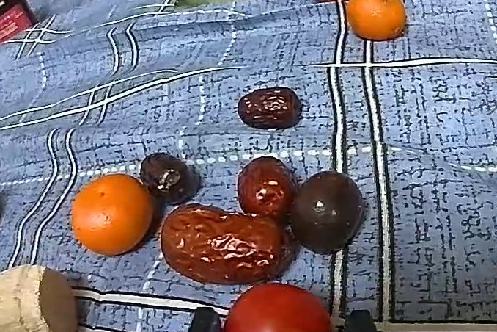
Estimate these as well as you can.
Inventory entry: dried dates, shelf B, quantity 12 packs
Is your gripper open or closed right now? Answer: Open, around something red
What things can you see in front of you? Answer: Orange fruits, wrinkled dates, a dark round fruit, a red round object, a pale wooden-looking object, patterned cloth
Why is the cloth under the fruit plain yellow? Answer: The cloth isn't plain yellow; it's blue with a pattern of lines.
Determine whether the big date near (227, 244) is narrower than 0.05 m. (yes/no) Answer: yes
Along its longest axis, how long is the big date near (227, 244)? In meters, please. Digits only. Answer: 0.044
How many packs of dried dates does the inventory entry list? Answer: The entry lists 12 packs of dried dates.
